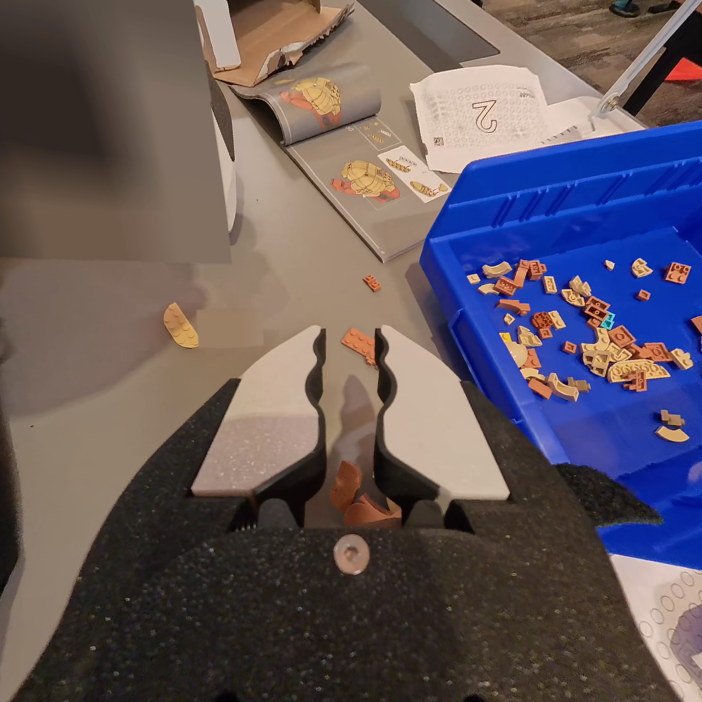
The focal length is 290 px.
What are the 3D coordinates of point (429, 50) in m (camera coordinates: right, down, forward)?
(0.117, -0.449, 0.440)

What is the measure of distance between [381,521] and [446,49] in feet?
2.062

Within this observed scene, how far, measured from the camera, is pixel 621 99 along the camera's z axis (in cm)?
200.5

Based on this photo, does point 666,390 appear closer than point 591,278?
Yes

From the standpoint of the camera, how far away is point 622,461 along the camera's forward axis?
0.205m

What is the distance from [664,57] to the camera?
1.235 meters

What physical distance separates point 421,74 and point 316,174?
26.0cm

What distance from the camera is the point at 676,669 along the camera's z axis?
132 mm

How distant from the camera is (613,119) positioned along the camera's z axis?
37.4cm

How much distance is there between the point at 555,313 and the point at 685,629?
0.195 metres

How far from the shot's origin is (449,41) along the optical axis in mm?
456

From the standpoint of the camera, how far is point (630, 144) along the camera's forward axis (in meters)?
0.196

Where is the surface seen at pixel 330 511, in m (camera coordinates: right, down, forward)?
(-0.013, 0.102, 0.187)

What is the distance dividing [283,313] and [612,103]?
0.470 m

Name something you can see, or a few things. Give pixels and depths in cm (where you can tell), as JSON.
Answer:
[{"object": "paper bag", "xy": [474, 114], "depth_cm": 35.4}, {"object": "blue bin", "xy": [444, 265], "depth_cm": 20.9}, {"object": "brown model", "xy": [357, 497]}, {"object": "open instruction booklet", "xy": [342, 151], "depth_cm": 32.9}, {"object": "orange plate", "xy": [359, 342], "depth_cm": 23.4}, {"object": "tan plate", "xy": [180, 327], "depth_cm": 23.3}]

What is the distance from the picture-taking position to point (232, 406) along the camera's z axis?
0.083 metres

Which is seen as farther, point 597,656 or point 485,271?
point 485,271

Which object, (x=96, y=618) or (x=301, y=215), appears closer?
(x=96, y=618)
